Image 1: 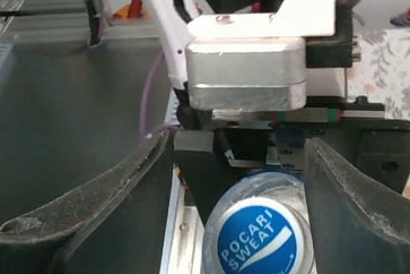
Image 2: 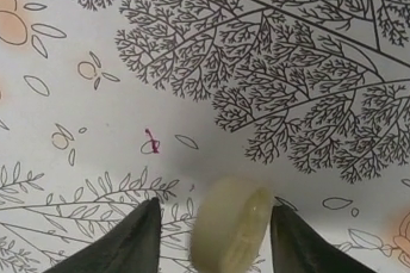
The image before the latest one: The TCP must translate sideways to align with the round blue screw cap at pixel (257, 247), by 0.7 cm to the right.
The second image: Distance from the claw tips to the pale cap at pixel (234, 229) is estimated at 1.4 cm.
